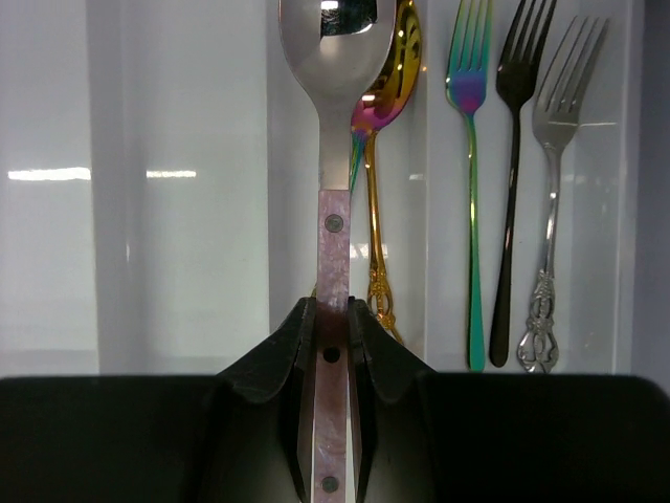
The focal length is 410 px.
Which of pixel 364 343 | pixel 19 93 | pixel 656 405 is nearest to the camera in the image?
pixel 656 405

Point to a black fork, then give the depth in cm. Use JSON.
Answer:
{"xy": [513, 189], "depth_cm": 23.8}

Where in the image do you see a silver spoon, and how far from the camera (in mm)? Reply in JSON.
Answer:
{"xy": [335, 224], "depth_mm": 139}

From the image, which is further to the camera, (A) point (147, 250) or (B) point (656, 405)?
(A) point (147, 250)

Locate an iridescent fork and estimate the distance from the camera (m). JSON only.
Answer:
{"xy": [471, 189], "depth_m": 0.236}

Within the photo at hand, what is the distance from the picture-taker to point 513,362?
0.25 m

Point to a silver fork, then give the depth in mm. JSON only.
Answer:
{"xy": [550, 211], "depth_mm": 242}

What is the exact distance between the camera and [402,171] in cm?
23.4

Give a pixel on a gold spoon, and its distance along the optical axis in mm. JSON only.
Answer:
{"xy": [374, 199], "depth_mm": 229}

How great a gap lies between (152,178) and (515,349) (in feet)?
0.76

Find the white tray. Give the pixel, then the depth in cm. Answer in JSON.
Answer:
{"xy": [178, 211], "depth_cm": 22.6}

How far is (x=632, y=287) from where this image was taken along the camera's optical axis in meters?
0.26

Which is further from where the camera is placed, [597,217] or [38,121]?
[597,217]

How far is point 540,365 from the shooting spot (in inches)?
9.71

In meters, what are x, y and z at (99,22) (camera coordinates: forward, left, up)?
(0.217, 0.123, 0.121)

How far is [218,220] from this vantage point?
0.23 metres

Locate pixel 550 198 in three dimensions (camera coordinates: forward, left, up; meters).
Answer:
(0.242, -0.129, 0.030)

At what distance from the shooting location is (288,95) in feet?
0.74

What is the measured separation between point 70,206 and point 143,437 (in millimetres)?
233

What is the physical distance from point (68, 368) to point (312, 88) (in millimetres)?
203

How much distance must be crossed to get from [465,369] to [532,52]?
18.6 centimetres

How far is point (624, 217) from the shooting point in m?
0.25

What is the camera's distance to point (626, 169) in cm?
24.8
